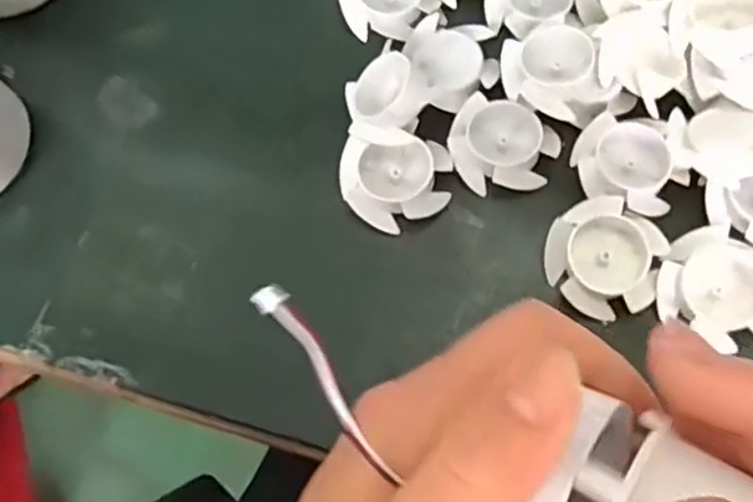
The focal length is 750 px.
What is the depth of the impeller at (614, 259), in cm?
26.4
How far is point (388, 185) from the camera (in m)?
0.267
